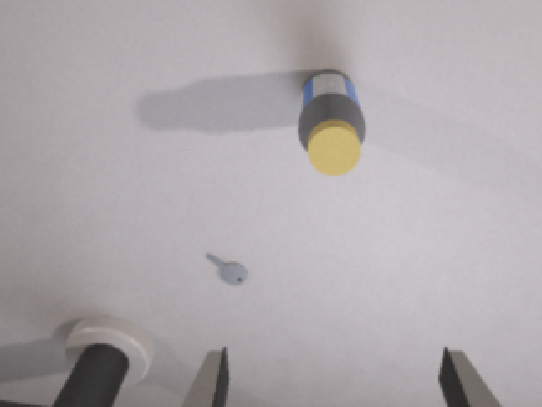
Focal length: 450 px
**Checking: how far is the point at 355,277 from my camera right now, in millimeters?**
Depth: 432 millimeters.

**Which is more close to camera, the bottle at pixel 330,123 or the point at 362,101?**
Should be the bottle at pixel 330,123.

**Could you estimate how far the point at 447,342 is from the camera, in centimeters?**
46.6 centimeters from the camera.

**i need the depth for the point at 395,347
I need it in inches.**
I'd say 18.7 inches.

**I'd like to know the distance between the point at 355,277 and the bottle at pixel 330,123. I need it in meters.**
They're about 0.223 meters apart.

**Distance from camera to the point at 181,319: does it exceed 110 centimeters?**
no

